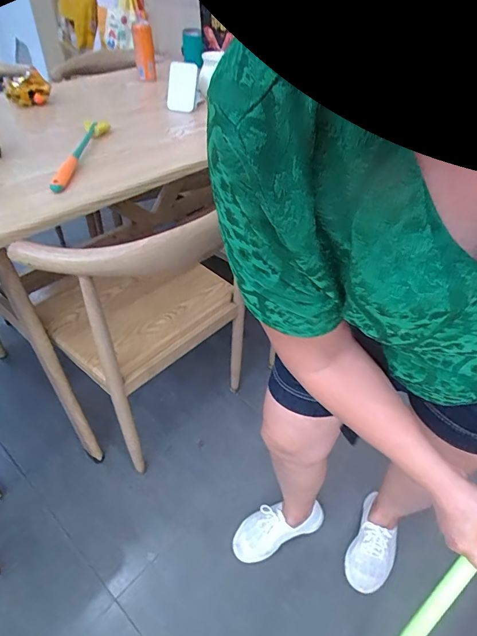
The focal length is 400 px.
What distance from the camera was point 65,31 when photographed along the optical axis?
170.2 centimetres

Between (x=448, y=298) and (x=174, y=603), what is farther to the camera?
(x=174, y=603)

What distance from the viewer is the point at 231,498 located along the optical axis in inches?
42.44

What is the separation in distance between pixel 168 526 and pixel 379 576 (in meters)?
0.52

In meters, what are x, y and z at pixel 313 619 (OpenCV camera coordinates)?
(0.167, 0.669, 0.888)

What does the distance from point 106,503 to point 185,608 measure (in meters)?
0.31

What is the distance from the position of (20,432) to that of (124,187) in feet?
2.77

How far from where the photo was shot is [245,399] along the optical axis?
1.27 m

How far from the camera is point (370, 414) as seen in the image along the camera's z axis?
1.415ft

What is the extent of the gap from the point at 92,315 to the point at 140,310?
0.28m

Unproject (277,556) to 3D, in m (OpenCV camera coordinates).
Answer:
(0.096, 0.580, 0.974)

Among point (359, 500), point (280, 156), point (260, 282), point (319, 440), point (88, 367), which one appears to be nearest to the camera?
point (280, 156)

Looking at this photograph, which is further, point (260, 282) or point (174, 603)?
point (174, 603)

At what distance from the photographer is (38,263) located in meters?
0.60

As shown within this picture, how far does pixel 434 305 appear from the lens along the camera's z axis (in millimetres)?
242

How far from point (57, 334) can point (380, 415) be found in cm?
72.9

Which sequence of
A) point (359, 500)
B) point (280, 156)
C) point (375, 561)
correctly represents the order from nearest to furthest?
1. point (280, 156)
2. point (375, 561)
3. point (359, 500)

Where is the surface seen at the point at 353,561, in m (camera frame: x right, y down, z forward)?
(0.267, 0.565, 0.929)

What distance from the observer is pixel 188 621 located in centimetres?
88.5

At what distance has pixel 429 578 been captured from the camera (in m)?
0.89

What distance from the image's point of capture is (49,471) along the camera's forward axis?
1.09m

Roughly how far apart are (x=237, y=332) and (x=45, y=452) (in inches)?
25.31

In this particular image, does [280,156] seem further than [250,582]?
No
